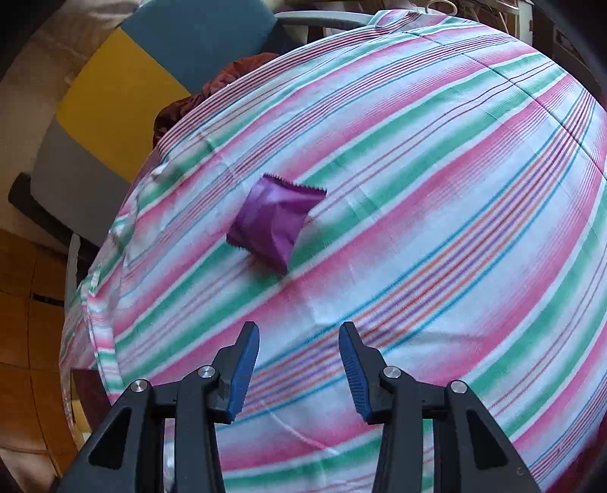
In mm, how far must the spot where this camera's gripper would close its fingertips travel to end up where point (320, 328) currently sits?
17

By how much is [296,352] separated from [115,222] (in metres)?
0.333

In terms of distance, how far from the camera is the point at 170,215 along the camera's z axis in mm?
234

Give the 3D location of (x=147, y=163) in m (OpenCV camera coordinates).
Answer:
(-0.241, -0.161, 0.287)

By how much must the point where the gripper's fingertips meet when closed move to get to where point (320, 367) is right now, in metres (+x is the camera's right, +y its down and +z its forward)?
(0.012, 0.026, 0.004)

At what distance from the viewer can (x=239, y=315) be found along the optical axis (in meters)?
0.166

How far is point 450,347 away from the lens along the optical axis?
0.105m

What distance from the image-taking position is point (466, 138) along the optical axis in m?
0.127

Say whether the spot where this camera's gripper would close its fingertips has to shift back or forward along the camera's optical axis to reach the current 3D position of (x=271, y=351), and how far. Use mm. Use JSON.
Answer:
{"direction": "forward", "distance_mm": 19}

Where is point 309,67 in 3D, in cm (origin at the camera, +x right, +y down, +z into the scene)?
(1.3, -25.5, 22.0)

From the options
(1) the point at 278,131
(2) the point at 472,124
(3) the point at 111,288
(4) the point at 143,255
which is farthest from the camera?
(3) the point at 111,288

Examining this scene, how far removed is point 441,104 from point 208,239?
0.247 metres

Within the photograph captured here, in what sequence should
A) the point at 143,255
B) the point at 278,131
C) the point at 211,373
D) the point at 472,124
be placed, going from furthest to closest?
1. the point at 143,255
2. the point at 278,131
3. the point at 472,124
4. the point at 211,373

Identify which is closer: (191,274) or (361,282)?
(361,282)

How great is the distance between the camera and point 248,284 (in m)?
0.170

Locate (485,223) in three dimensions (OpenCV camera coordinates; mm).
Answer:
(119, -26, 111)

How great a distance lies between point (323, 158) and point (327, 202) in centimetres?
4.2

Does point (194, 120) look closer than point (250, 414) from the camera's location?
No

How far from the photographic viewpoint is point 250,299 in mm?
166

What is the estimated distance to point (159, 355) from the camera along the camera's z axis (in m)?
0.190

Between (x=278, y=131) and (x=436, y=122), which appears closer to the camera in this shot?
(x=436, y=122)

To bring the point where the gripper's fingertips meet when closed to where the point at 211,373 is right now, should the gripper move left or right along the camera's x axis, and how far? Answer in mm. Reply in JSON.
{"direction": "left", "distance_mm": 33}

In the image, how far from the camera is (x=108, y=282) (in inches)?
10.84

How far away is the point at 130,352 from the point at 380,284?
0.277m

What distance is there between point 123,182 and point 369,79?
0.857 metres

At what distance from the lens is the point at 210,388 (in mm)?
69

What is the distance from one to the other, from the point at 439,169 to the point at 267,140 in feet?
0.518
